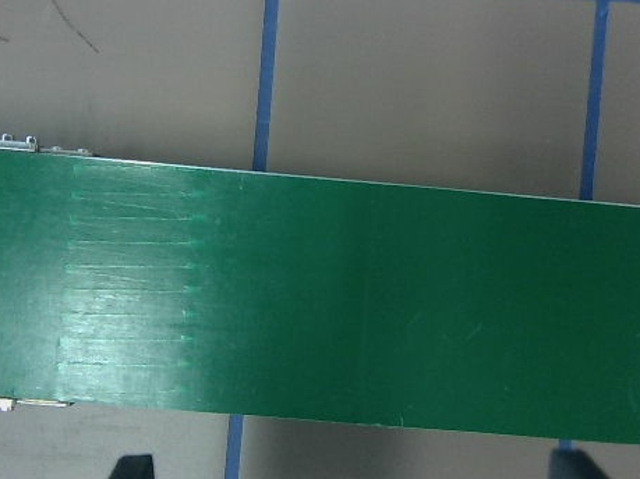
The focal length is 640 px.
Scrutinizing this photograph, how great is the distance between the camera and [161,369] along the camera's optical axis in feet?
1.304

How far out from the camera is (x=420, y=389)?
407mm

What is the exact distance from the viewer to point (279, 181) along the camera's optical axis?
0.403 m

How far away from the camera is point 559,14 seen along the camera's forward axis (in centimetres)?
48.3

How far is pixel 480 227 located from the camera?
0.412 metres

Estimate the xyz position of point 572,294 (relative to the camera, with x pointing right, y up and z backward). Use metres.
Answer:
(0.160, -0.035, -0.414)

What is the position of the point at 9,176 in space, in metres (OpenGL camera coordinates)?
(-0.191, 0.039, -0.390)

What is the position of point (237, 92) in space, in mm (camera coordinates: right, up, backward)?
(-60, 107, -465)

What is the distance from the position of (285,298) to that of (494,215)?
142 mm

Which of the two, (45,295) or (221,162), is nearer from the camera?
(45,295)

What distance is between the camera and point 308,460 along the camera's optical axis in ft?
1.538

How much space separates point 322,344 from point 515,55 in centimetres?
25.9

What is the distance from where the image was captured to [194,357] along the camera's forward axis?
39.9cm

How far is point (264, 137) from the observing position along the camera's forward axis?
466mm

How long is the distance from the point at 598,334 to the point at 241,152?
26.9 cm

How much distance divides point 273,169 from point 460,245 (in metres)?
0.145

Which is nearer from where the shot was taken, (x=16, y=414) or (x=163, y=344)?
(x=163, y=344)

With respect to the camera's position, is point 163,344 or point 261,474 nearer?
point 163,344

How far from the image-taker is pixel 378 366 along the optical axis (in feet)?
1.332

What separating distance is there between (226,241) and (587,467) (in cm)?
29.3

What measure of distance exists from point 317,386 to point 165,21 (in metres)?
0.279
